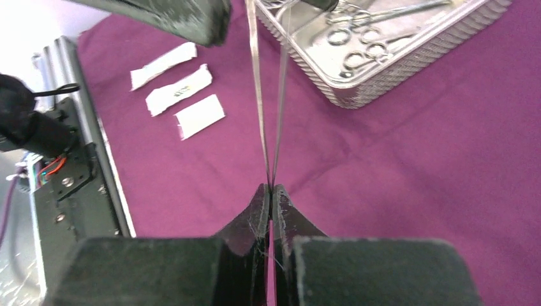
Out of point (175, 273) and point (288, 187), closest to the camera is point (175, 273).
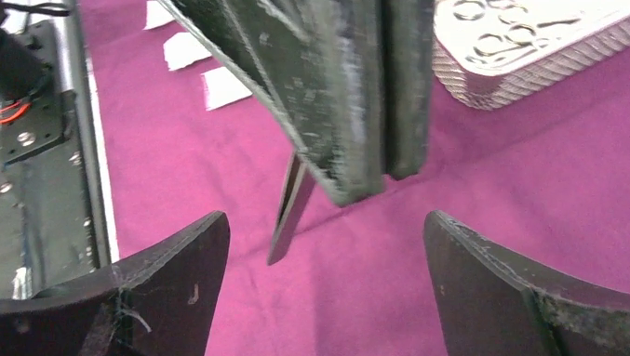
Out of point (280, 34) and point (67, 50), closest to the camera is point (280, 34).
